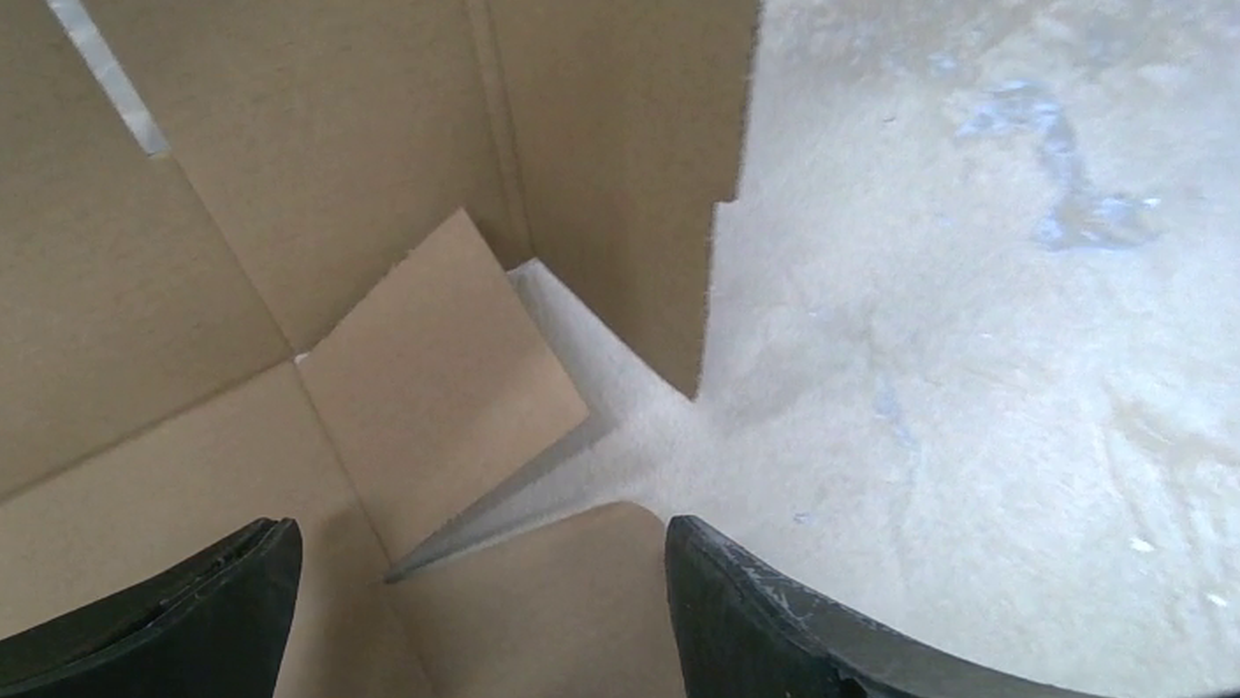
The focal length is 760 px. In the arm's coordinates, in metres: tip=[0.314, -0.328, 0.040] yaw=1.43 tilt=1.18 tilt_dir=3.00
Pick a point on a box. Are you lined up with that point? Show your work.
Box: at (115, 352)
Going straight down, the gripper lands at: (482, 554)
Gap right in the image ≈ -0.077 m
Gap up in the image ≈ 0.039 m
Image right, in the arm's axes = (cos(yaw), sin(yaw)) = (cos(1.43), sin(1.43)) = (0.140, 0.990)
Image up, in the arm's axes = (-sin(yaw), cos(yaw)) = (-0.990, 0.140)
Move = gap right × image right + gap up × image up = -0.077 × (0.140, 0.990) + 0.039 × (-0.990, 0.140) = (-0.049, -0.071) m
Goal = tip + move = (0.314, -0.328) + (-0.049, -0.071) = (0.265, -0.399) m
Length of the move = √((-0.049)² + (-0.071)²) = 0.086 m
Lined up (within 0.02 m)? 0.086 ≥ 0.02, so no
